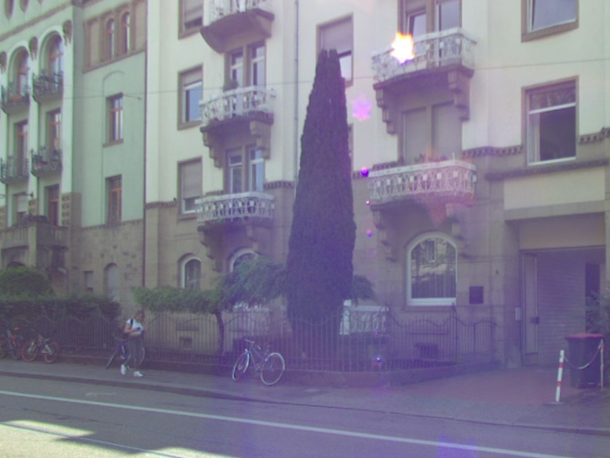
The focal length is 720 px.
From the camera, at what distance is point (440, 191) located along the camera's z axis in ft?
62.1

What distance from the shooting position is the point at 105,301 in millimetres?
28205

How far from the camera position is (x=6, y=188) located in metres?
37.5

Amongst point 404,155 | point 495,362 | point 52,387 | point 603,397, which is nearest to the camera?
point 603,397

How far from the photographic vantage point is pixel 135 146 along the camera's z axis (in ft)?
101

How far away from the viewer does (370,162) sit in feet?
73.4

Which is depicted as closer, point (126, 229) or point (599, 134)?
point (599, 134)

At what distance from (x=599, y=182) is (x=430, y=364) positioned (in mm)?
5952

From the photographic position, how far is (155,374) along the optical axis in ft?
60.2

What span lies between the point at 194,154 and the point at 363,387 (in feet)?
52.5

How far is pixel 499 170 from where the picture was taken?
1920 centimetres

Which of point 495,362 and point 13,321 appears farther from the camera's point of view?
point 13,321

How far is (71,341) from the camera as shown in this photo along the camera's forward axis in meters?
26.9

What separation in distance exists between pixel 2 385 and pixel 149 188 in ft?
45.1

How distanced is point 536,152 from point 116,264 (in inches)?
742

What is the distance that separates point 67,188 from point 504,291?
2189 centimetres

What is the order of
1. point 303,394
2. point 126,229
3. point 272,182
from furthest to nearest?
point 126,229 → point 272,182 → point 303,394

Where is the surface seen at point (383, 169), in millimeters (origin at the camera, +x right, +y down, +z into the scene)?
(2365, -1714, 21465)

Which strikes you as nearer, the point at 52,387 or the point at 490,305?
the point at 52,387

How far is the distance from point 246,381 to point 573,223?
9265mm

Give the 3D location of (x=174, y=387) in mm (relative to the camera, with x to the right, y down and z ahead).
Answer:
(-2799, 3321, 15527)

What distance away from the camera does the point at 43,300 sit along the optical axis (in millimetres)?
26624

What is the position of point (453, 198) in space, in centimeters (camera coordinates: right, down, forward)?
(392, -80, 1866)
